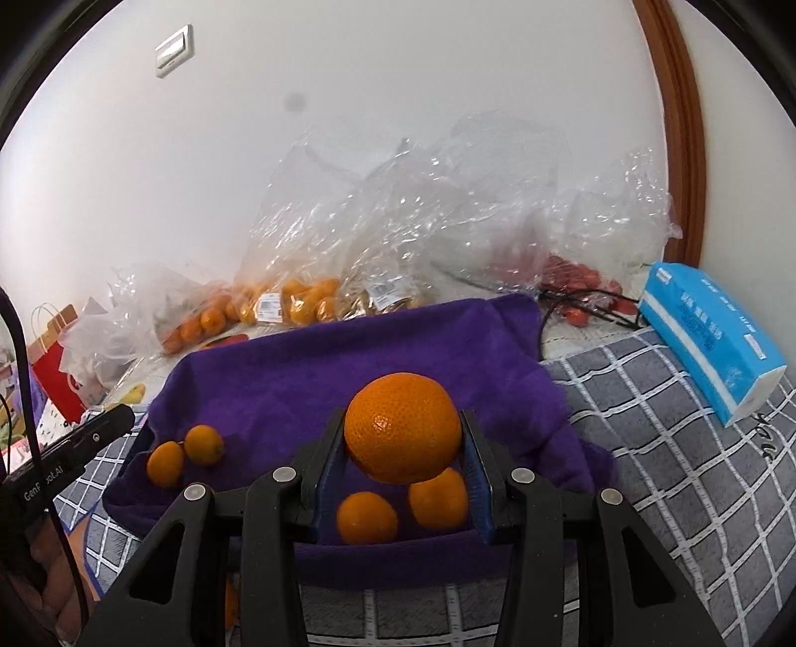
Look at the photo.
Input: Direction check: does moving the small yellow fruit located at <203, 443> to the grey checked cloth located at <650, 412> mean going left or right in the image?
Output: Right.
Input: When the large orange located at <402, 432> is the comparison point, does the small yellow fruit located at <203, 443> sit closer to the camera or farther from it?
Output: Farther.
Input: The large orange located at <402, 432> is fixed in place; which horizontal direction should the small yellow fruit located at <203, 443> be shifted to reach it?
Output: Right.
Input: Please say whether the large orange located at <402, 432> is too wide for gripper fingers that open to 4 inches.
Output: No.
